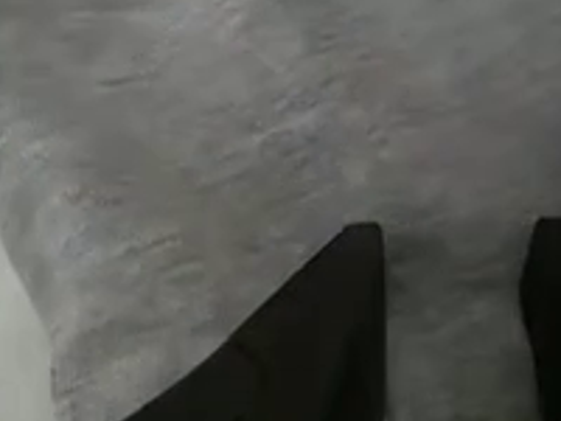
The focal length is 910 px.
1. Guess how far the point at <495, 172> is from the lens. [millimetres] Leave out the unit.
107
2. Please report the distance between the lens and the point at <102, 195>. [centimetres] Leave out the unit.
12.0
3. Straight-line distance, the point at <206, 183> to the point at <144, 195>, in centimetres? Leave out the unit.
0.8
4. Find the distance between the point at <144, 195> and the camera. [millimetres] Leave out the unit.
118
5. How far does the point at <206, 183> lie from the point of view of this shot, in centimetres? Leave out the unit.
11.7
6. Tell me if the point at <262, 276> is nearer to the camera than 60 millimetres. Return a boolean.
False
